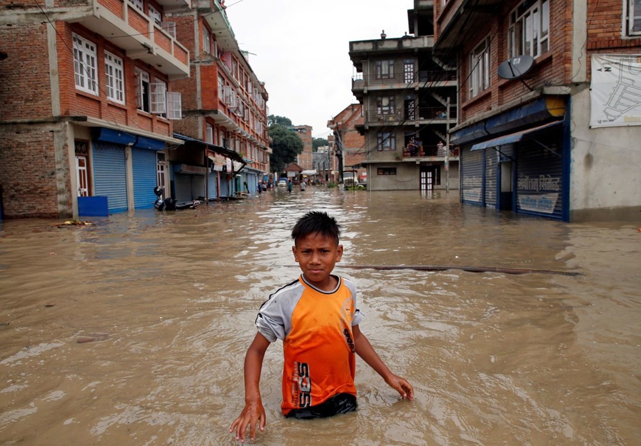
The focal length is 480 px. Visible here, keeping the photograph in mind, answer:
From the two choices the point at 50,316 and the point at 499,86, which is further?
the point at 499,86

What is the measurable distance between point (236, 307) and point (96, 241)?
624 cm

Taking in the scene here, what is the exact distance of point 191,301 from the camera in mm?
4988

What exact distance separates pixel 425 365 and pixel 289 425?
3.87 ft

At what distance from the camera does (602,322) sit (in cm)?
404

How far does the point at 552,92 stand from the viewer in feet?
35.6

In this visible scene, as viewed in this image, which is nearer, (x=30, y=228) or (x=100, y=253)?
(x=100, y=253)

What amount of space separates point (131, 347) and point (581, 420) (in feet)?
9.97

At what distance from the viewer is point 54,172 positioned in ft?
49.4

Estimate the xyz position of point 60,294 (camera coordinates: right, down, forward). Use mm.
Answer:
(-2863, 787, 5262)

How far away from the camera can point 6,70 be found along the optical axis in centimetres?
1501

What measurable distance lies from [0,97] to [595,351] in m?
17.6

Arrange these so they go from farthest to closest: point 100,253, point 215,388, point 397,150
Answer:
point 397,150 → point 100,253 → point 215,388

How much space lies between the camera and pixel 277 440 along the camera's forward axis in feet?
7.86

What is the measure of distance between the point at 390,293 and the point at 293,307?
294cm

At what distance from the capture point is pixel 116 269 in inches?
264

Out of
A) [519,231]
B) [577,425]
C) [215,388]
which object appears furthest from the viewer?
[519,231]

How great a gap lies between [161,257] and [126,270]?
3.69 ft

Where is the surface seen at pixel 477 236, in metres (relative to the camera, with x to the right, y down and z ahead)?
(3.17, 0.28, 9.66)

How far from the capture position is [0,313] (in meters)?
4.56

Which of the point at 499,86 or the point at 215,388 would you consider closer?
the point at 215,388

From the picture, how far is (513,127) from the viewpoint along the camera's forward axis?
13586 mm

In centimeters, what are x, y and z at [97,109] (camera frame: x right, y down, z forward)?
(-786, -400, 1680)
